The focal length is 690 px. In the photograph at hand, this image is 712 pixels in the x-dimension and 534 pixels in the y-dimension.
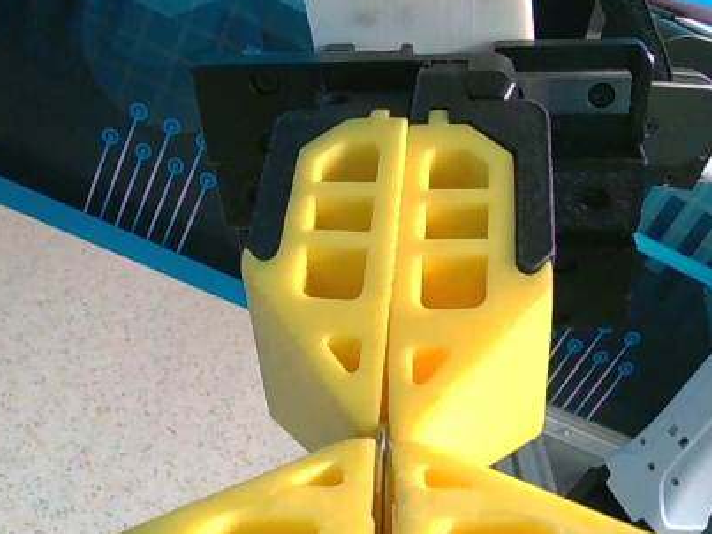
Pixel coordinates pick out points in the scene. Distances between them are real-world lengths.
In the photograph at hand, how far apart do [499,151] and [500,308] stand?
33mm

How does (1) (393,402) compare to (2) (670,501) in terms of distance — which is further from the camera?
(2) (670,501)

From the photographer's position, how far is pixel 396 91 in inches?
5.75

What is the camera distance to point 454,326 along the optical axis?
101 mm

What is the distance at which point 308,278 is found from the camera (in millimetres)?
113

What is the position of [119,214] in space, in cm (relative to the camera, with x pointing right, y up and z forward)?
(-26.1, 5.8, 76.4)

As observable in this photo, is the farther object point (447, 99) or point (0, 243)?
point (0, 243)

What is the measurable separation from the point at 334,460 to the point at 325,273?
36 mm

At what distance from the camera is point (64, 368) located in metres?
0.56

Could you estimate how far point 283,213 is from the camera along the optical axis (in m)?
0.12

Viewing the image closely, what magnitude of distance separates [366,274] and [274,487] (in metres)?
0.04

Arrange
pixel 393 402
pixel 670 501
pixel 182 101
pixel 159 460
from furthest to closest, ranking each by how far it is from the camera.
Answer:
1. pixel 182 101
2. pixel 159 460
3. pixel 670 501
4. pixel 393 402

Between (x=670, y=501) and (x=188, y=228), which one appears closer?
(x=670, y=501)

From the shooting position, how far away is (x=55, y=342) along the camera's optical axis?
579 millimetres

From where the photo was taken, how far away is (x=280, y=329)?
107mm

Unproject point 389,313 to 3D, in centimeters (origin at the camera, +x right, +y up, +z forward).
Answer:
(0.5, -0.7, 10.5)

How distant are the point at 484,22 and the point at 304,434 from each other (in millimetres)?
98

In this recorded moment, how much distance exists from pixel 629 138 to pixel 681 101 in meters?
0.08

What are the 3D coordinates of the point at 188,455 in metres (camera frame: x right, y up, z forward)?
(-0.129, -0.144, 0.543)

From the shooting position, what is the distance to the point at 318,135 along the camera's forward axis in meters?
0.13

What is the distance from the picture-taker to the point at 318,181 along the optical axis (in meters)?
0.12

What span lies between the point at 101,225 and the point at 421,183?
70.7 centimetres

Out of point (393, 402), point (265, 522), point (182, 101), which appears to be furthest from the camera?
point (182, 101)
